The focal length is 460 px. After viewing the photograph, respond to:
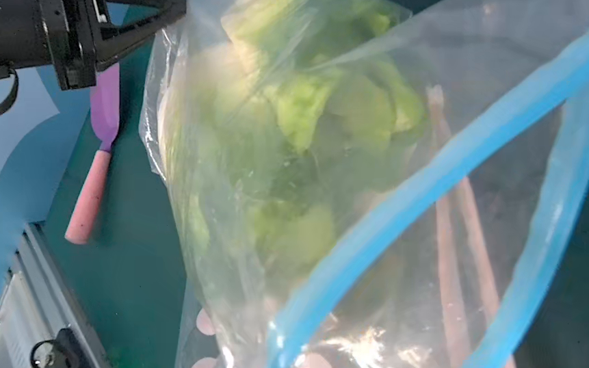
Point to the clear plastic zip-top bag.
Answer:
[527,173]

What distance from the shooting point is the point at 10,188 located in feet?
2.048

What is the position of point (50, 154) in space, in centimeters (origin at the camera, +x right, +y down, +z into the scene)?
(-35.3, -4.1, 63.8)

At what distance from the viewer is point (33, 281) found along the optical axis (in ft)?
1.998

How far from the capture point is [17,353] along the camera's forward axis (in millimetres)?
598

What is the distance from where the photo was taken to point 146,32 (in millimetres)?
305

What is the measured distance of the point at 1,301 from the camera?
26.48 inches

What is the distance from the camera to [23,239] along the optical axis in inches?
25.87

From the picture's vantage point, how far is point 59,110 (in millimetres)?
623

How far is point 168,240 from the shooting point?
440mm
